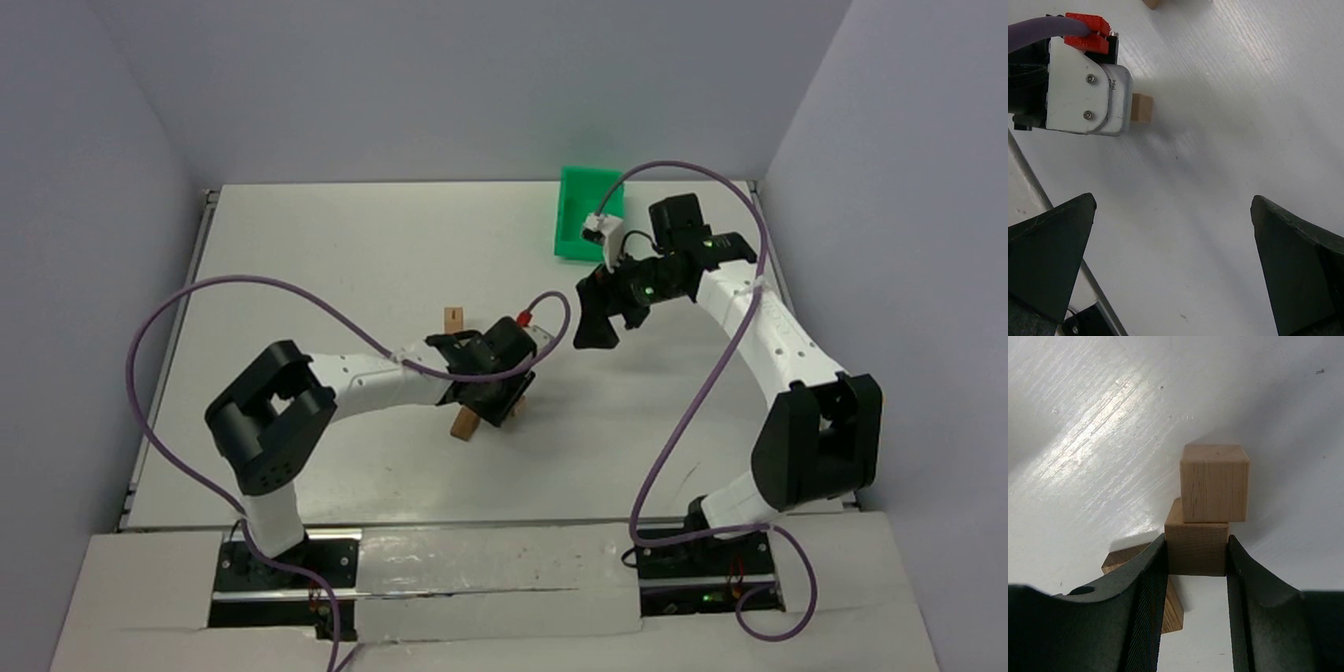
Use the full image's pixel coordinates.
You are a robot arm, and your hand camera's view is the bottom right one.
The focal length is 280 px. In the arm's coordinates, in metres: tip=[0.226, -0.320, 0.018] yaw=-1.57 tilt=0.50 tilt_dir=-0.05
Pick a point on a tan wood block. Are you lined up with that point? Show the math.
Tan wood block: pixel (1197, 546)
Going straight down, the gripper lands at: (1197, 538)
Error right in the picture ≈ 0.000 m
Error up in the picture ≈ 0.007 m, ignoring height (the point only appears below the landing spot because of the viewpoint)
Picture right, in the arm's axes = (cos(yaw), sin(yaw)) = (cos(-1.57), sin(-1.57)) = (0.001, -1.000)
Picture up, in the arm's axes = (-sin(yaw), cos(yaw)) = (1.000, 0.001)
Move = error right × picture right + error up × picture up = 0.000 × (0.001, -1.000) + 0.007 × (1.000, 0.001) = (0.007, 0.000) m
Goal = tip + move = (0.226, -0.320) + (0.007, 0.000) = (0.233, -0.320) m
Distance to move = √(0.007² + 0.000²) = 0.007 m
Lined up (within 0.02 m)? 0.007 < 0.02, so yes
